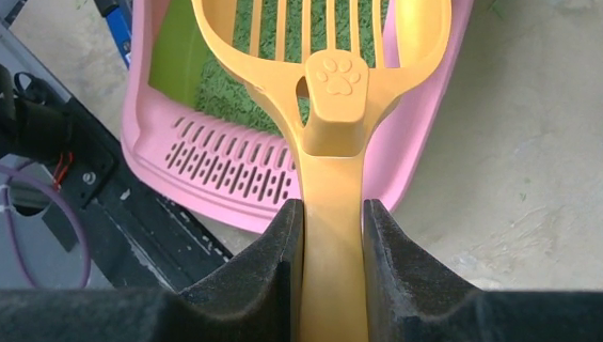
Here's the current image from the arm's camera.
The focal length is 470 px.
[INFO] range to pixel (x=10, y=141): 49 cm
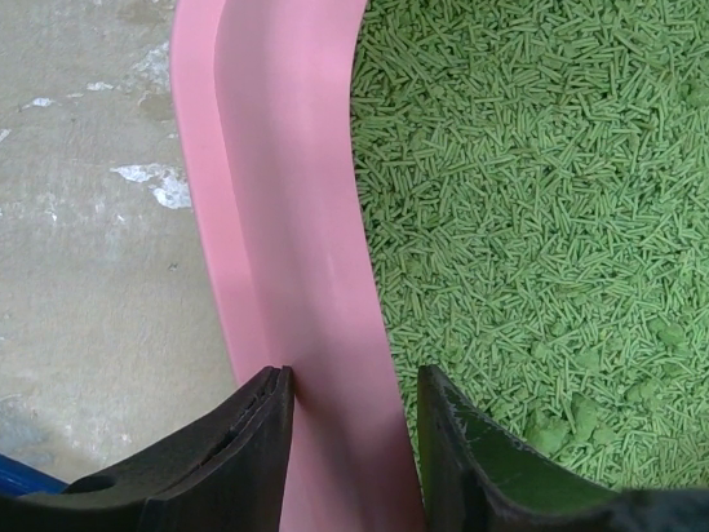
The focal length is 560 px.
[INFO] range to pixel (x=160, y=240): 24 cm
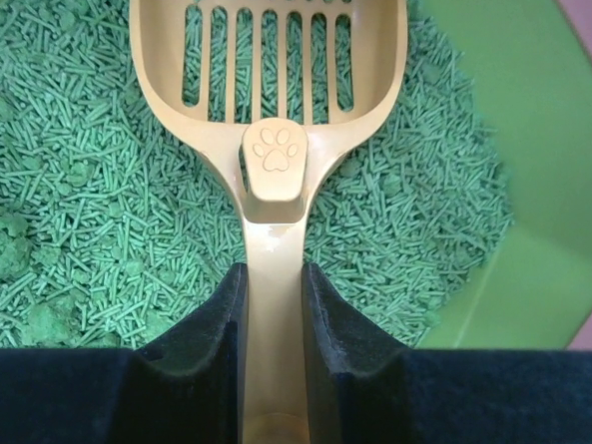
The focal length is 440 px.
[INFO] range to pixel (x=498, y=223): 22 cm
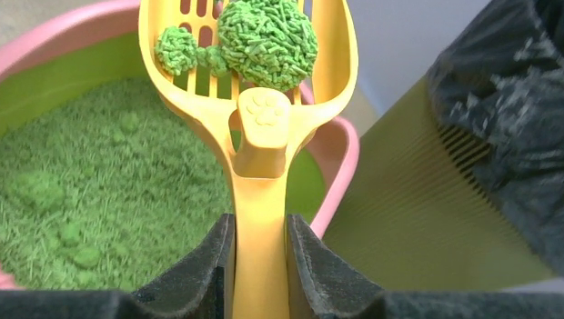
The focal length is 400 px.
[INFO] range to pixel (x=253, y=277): 8 cm
